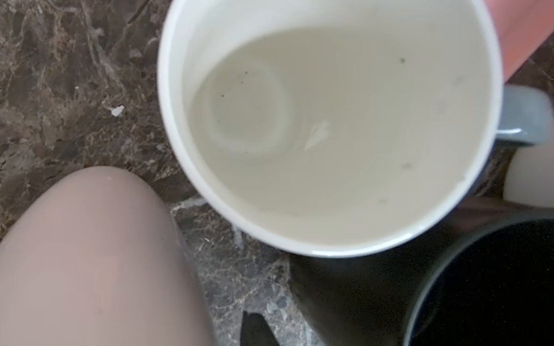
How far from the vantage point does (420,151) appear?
106 mm

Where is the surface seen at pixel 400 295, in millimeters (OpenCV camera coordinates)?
(30, 29, 104)

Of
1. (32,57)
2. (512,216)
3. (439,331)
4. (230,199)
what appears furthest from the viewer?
(439,331)

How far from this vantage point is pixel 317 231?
93mm

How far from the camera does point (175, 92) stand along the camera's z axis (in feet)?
0.26

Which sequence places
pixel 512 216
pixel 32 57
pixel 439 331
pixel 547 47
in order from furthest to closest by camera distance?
pixel 547 47, pixel 439 331, pixel 32 57, pixel 512 216

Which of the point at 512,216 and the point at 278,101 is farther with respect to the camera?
the point at 278,101

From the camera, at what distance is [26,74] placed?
0.15m

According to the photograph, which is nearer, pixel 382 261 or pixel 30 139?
pixel 382 261

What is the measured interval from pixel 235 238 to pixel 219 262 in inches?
0.55

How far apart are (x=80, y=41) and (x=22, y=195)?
0.271 ft

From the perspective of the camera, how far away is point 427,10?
103 mm

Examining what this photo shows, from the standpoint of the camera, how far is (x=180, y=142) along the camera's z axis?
0.08m

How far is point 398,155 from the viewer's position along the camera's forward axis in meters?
0.11

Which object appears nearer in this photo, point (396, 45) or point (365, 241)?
point (365, 241)

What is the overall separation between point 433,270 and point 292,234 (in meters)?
0.04

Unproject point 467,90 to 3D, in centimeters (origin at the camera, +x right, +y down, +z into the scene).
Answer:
(4.6, -2.0, 10.0)

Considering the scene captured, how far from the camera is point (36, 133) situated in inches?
6.23

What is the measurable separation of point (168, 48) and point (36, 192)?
0.442 ft

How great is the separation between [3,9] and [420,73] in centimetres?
19.6

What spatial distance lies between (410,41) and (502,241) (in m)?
0.09

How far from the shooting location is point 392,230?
92 mm

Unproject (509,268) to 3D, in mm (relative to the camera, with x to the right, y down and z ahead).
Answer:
(86, 33, 166)
